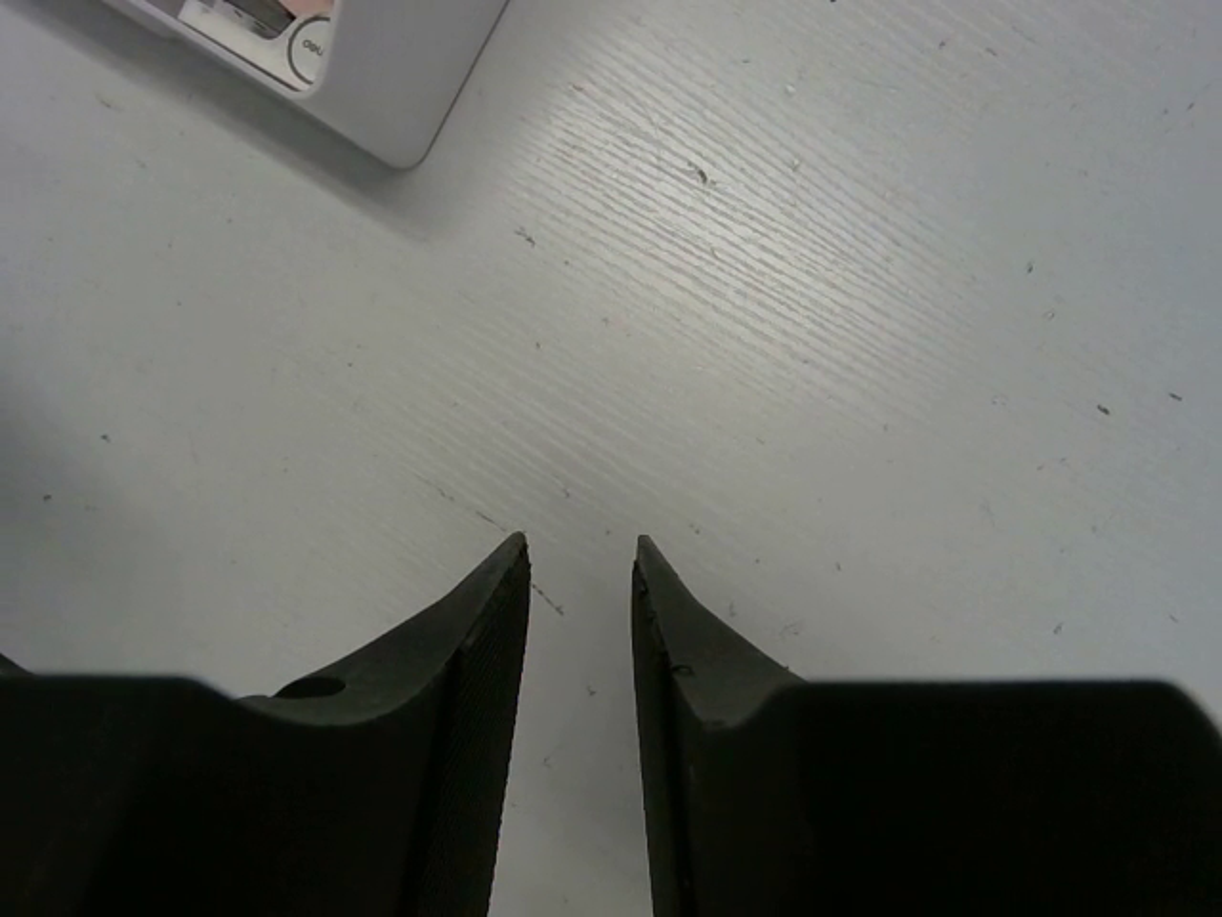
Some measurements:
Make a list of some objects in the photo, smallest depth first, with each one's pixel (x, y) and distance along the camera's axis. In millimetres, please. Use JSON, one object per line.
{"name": "white plastic bin", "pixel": [384, 75], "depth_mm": 205}
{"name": "white round object", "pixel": [308, 44], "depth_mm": 224}

